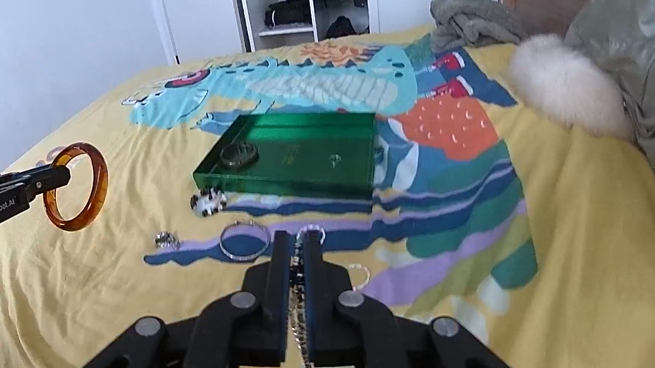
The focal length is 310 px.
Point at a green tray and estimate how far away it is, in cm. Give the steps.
Position in the image: (310, 155)
Endpoints: (208, 153), (373, 155)
Apparent size = √((373 − 208)² + (155 − 153)²) = 165 px
Real size ≈ 30.9 cm
Distance from the camera = focal length × real size ÷ apparent size = 310 × 30.9 ÷ 165 = 58.1 cm
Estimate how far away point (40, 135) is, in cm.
150.8
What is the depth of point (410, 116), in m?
0.610
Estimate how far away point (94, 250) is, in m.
0.426
